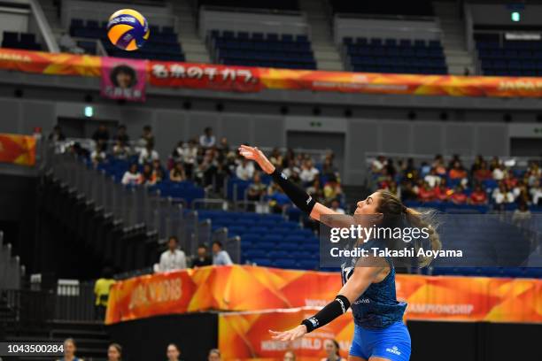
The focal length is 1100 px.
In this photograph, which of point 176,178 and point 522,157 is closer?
point 176,178

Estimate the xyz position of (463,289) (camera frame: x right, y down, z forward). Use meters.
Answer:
(3.71, 2.11, 21.17)

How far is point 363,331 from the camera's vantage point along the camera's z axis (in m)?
8.42

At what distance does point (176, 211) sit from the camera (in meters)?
25.8

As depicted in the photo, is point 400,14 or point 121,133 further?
point 400,14

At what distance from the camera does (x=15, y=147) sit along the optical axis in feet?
113

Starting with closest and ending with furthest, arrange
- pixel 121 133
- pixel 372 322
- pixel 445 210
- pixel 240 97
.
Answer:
1. pixel 372 322
2. pixel 445 210
3. pixel 121 133
4. pixel 240 97

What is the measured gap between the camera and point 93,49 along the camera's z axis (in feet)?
136

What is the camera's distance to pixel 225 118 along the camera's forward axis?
42438mm

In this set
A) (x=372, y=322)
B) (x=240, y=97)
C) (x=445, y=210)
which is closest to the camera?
(x=372, y=322)

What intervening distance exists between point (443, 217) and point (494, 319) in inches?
434

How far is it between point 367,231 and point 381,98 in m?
35.0

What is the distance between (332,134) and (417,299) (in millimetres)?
23165

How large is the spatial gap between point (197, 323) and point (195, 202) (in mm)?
9275

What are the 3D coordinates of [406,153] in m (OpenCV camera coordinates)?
(5.36, -1.06, 43.31)

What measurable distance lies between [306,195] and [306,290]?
38.9ft

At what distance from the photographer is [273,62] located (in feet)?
143

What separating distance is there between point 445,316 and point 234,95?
886 inches

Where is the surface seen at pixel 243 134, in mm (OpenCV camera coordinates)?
(-1043, -1762, 42469)

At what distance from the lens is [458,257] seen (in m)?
11.5

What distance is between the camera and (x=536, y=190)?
33.0 meters

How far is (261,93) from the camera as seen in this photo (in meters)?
42.2

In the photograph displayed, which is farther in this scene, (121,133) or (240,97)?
(240,97)
